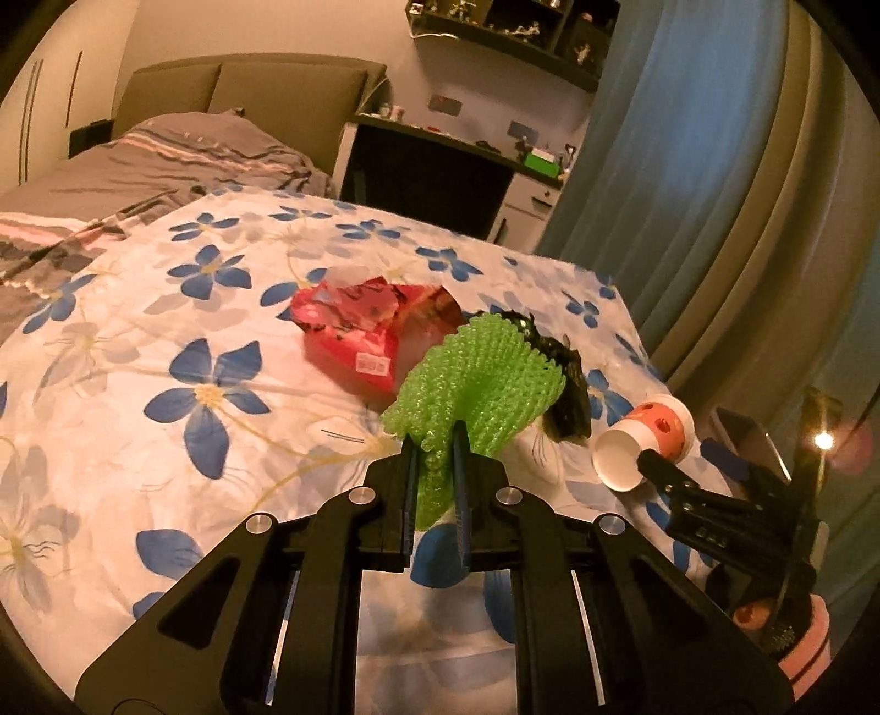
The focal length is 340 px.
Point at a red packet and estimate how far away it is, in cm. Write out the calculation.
Pixel: (368, 331)
Opposite edges: (367, 383), (383, 278)
Apparent size = sqrt((383 - 367)**2 + (383 - 278)**2) = 106 px
Actual size ~ 6.9 cm
Depth = focal length * actual size / apparent size = 340 * 6.9 / 106 = 22.1 cm
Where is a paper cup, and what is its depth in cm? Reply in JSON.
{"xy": [661, 423], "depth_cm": 22.2}
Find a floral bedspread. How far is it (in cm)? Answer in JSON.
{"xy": [166, 408], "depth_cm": 16.3}
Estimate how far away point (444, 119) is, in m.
1.545
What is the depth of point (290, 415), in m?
0.201
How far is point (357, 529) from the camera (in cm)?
7.0
